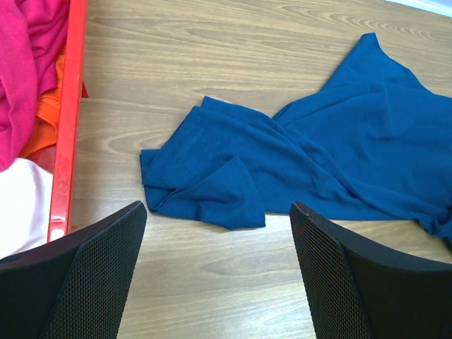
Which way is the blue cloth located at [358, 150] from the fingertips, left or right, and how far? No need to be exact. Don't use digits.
Right by twenty centimetres.

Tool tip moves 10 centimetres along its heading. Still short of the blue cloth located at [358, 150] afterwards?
Yes.

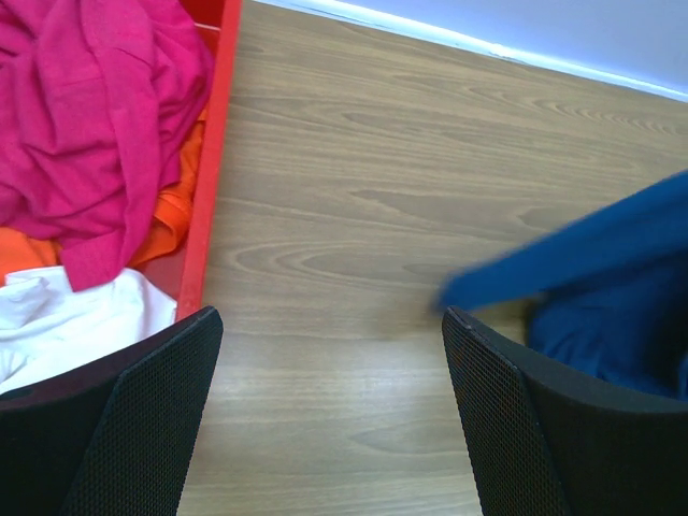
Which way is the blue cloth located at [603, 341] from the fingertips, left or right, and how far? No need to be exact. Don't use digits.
Right by twenty-five centimetres.

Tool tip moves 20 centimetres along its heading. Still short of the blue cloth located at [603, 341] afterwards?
No.

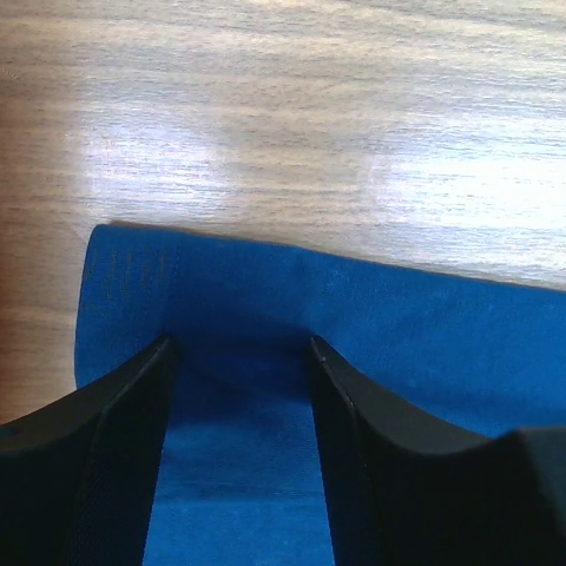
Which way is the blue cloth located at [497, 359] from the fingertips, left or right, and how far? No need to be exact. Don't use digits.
Right by nine centimetres.

